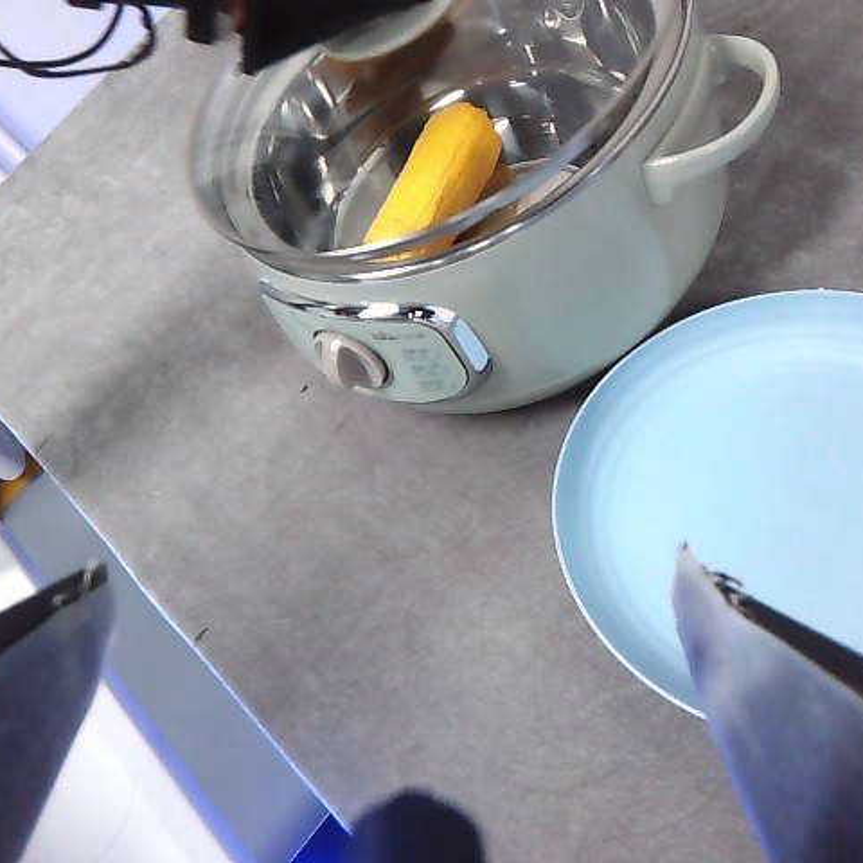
Q1. After the lid at (304, 142) and the corn at (444, 175) trade places, the lid at (304, 142) ends up on which side of where it started in the image, left or right?
A1. Right

Q2. If the robot must leave behind whichever item appears nearer the top of the photo, which of the lid at (304, 142) or the knob at (347, 364) does it take?
A2. The knob

Q3. The gripper is over the corn at (444, 175) and must go to the lid at (304, 142). Which way across the image should it move, left or right?
A3. Left

Q4. If a printer prints this photo starting from its top edge, which of the corn at (444, 175) or the knob at (347, 364) gets printed first?
A4. The corn

